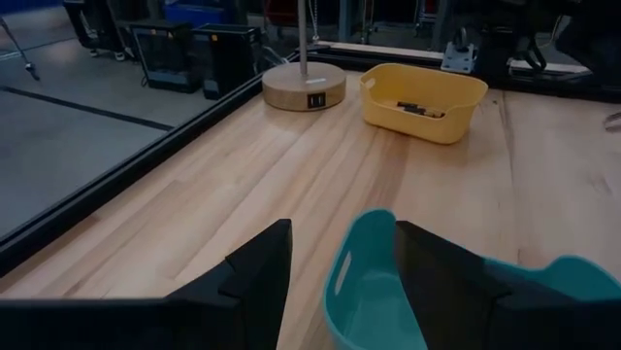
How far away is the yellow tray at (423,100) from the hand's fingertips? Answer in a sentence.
The yellow tray is located 0.417 m from the end effector's fingertips.
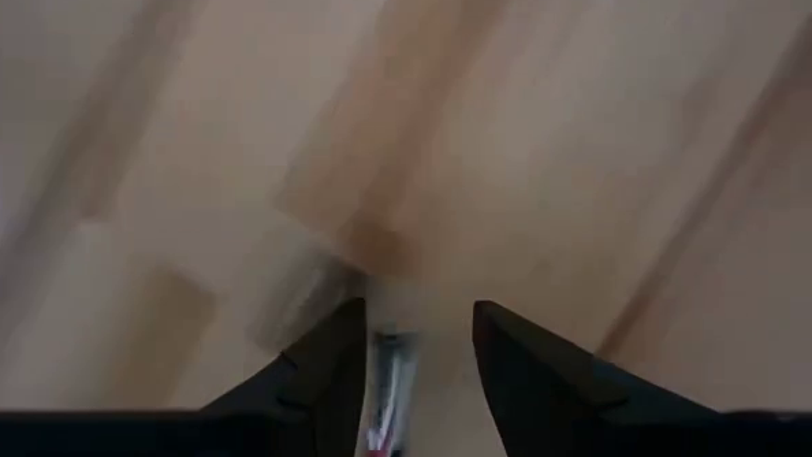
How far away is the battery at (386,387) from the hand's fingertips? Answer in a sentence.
The battery at (386,387) is located 0.021 m from the end effector's fingertips.
